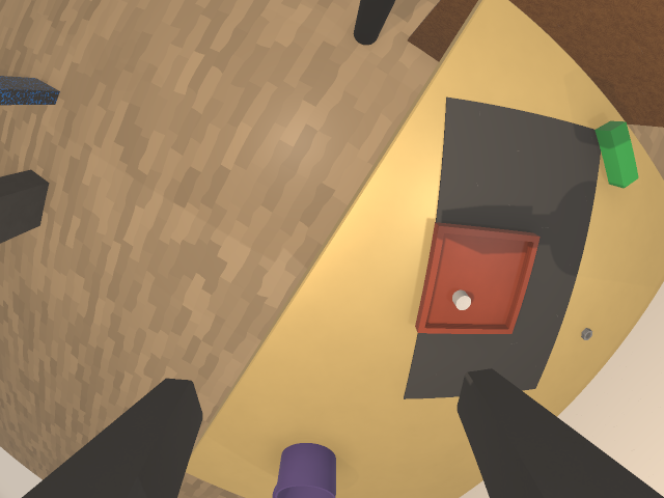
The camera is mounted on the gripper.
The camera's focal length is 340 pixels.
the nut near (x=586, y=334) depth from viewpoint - 400 millimetres
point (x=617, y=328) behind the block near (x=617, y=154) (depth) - 113 millimetres
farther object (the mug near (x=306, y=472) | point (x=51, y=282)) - point (x=51, y=282)
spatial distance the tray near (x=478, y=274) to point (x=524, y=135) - 162 millimetres
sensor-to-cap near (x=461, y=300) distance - 356 millimetres
